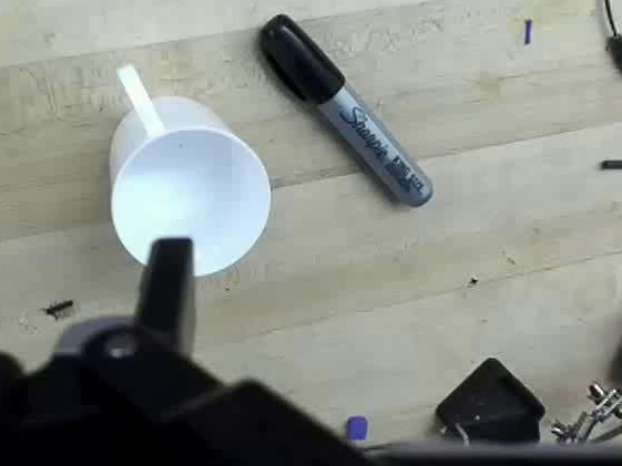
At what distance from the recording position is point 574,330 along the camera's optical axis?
576mm

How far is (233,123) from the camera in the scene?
446 millimetres

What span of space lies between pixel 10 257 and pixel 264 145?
153mm

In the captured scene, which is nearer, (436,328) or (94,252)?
(94,252)

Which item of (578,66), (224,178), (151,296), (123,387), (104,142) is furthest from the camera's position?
(578,66)

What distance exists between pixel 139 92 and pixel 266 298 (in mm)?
177

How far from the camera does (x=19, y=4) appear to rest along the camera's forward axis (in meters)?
0.390

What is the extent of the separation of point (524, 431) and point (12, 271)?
35.6cm

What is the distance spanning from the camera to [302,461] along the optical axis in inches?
3.44

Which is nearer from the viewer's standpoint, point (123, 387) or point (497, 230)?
point (123, 387)

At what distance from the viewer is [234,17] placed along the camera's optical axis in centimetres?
42.4

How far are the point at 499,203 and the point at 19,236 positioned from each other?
289 mm

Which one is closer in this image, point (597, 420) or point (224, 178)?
point (224, 178)

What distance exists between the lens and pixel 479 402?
56.3cm

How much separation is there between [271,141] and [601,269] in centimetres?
25.3

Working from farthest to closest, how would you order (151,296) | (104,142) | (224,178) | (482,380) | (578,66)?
(482,380) → (578,66) → (104,142) → (224,178) → (151,296)

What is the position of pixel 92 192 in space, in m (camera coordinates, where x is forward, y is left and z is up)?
(0.437, 0.119, 0.023)

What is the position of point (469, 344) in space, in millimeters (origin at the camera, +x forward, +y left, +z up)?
(554, -105, -74)

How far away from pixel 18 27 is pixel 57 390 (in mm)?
327

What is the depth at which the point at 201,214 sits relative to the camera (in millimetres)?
392

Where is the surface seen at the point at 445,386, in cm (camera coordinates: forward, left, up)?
(56.2, -8.9, -10.3)

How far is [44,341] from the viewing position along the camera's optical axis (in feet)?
1.520

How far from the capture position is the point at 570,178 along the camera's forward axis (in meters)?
0.525
